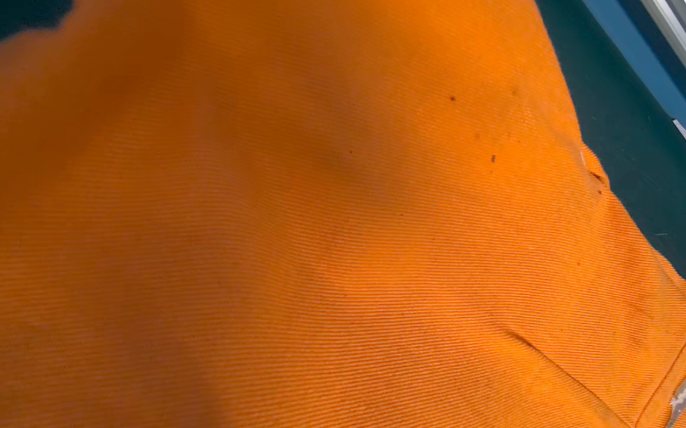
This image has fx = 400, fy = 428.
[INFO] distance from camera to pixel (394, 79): 14.3 centimeters
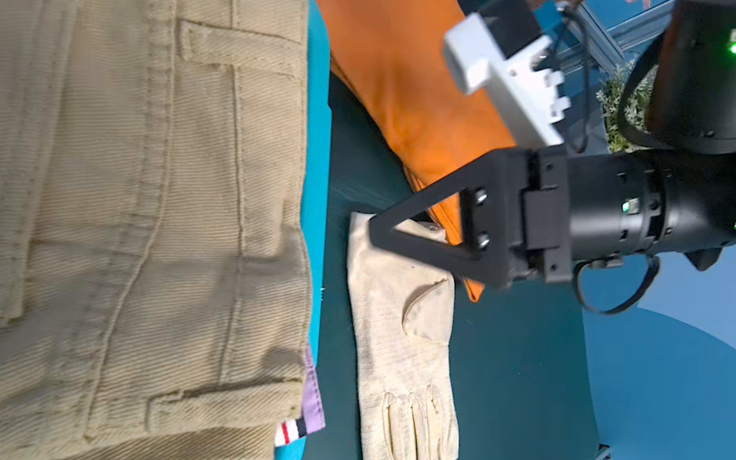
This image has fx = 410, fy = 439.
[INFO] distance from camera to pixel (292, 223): 20.7 centimeters
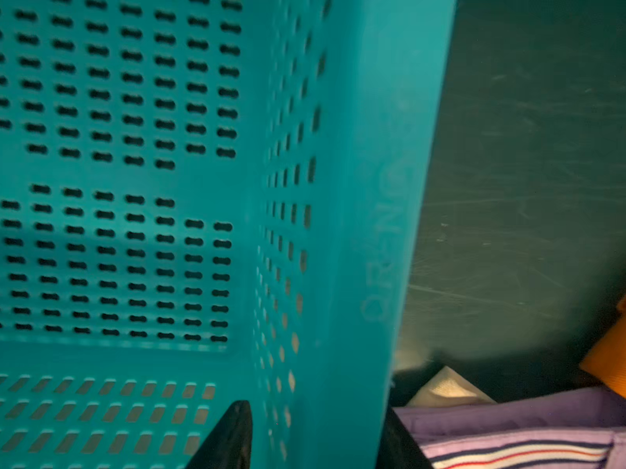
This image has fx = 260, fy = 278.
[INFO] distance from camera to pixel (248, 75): 14.4 centimeters
